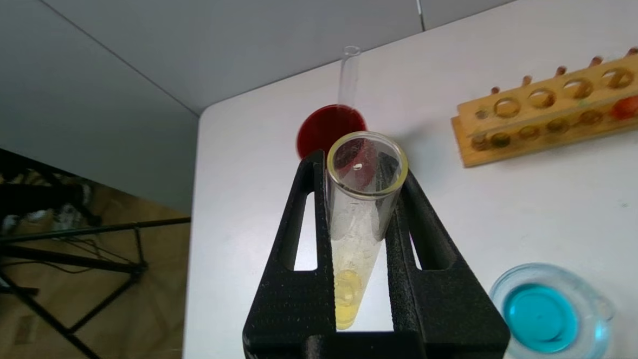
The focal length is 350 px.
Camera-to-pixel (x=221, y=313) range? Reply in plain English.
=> The distance from the camera to pixel (x=221, y=313) is 46.8 centimeters.
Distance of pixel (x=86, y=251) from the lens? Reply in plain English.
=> The camera's distance to pixel (x=86, y=251) comes out to 177.6 centimeters.
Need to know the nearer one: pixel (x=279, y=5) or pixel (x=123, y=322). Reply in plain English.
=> Of pixel (x=279, y=5) and pixel (x=123, y=322), the shallower in depth is pixel (x=279, y=5).
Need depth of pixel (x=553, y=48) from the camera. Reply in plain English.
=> The camera's distance to pixel (x=553, y=48) comes out to 41.7 centimeters.
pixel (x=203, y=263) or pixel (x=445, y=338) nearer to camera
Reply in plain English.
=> Of pixel (x=203, y=263) and pixel (x=445, y=338), the camera is closer to pixel (x=445, y=338).
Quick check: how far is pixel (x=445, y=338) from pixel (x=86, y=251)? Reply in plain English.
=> Pixel (x=445, y=338) and pixel (x=86, y=251) are 211.6 centimeters apart.
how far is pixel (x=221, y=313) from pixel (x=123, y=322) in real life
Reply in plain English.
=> Straight-line distance, pixel (x=123, y=322) to pixel (x=221, y=313): 139.3 centimeters.
